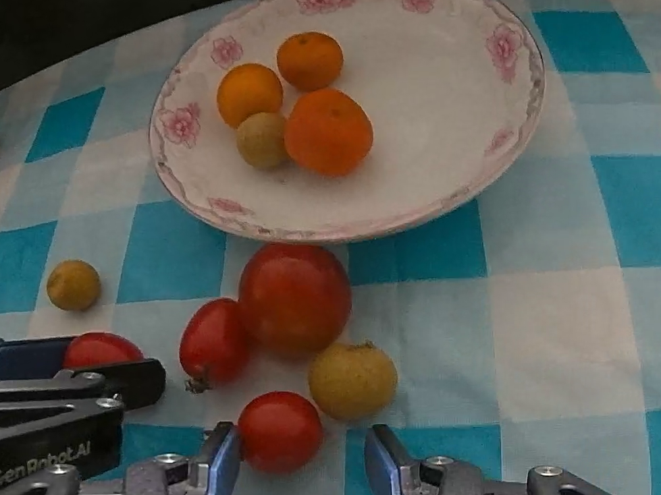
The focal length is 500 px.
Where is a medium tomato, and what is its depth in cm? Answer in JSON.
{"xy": [292, 290], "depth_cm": 17.0}
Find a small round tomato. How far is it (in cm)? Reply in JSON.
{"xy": [281, 430], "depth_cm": 14.1}
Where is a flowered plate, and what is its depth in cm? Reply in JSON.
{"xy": [445, 71], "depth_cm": 21.7}
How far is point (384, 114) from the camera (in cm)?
22.0
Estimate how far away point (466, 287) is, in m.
0.188
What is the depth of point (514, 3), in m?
0.235
